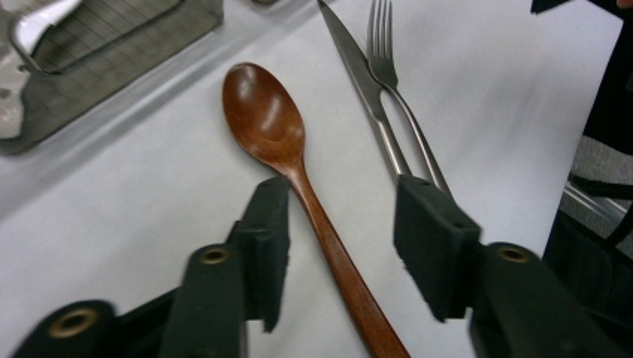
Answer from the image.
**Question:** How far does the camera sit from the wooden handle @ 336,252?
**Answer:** 16.0cm

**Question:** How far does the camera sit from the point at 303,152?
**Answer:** 17.8cm

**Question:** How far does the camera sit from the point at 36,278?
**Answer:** 13.6cm

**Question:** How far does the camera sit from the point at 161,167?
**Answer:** 16.9cm

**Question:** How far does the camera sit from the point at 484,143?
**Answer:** 22.6cm

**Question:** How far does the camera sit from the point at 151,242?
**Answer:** 15.2cm

